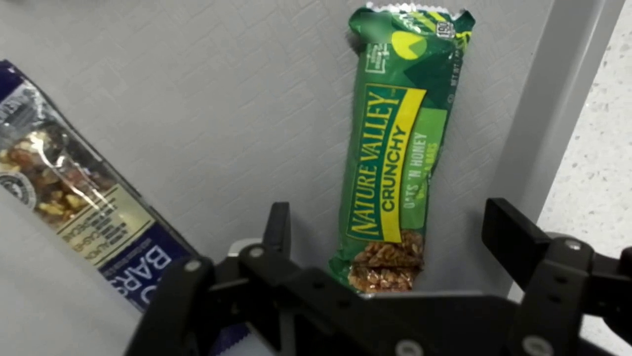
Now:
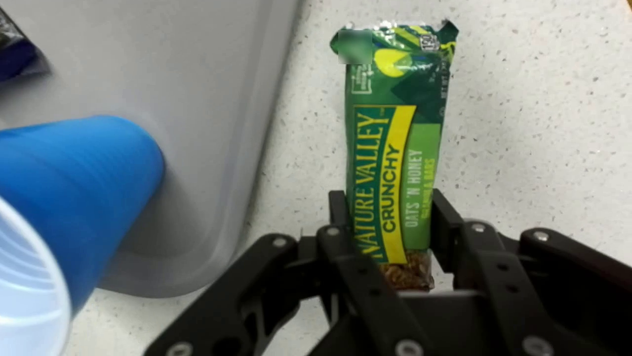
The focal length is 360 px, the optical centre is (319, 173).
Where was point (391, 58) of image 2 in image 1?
moved
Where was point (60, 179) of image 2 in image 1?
out of view
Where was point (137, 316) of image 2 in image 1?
out of view
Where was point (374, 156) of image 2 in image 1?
moved
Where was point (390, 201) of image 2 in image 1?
moved
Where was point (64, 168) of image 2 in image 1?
out of view
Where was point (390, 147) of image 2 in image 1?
moved
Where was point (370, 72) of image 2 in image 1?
moved
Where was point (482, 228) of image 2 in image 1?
on the gripper
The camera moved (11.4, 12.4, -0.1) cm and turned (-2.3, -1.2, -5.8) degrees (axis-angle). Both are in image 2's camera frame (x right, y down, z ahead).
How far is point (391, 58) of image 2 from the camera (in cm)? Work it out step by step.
In image 1: it moved, so can't triangulate
Depth by eye: about 12.9 cm
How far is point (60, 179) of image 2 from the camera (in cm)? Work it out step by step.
In image 1: out of view, so can't triangulate
Depth by eye: about 12.7 cm
